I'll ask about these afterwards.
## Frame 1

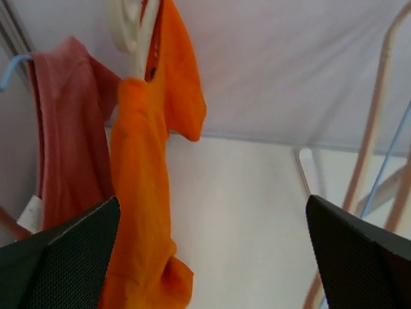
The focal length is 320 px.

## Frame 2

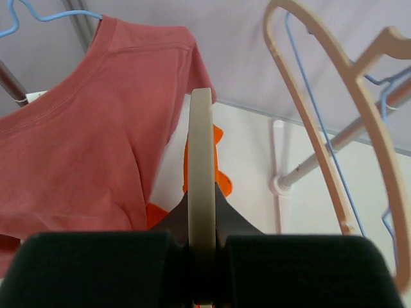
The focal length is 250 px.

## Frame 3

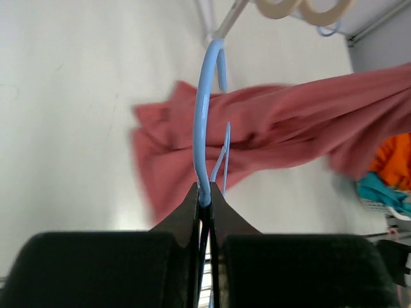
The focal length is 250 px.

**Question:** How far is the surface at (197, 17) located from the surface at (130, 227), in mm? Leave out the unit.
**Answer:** 545

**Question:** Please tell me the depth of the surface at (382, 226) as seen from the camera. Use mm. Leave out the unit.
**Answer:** 746

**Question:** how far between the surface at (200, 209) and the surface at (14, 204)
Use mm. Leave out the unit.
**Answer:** 436

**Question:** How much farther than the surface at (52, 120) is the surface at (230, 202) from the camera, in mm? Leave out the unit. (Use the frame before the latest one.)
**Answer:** 310

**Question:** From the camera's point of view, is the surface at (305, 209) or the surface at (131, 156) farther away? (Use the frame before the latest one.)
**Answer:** surface at (305, 209)

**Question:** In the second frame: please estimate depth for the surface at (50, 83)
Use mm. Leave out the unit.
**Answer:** 547

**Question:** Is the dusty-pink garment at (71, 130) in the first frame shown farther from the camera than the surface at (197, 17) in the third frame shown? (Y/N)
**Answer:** N

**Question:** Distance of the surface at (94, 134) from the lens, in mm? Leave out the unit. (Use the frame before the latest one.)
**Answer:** 357

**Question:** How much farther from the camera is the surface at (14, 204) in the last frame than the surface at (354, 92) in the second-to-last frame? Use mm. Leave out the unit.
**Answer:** 144

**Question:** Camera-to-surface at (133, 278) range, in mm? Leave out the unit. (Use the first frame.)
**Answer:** 164

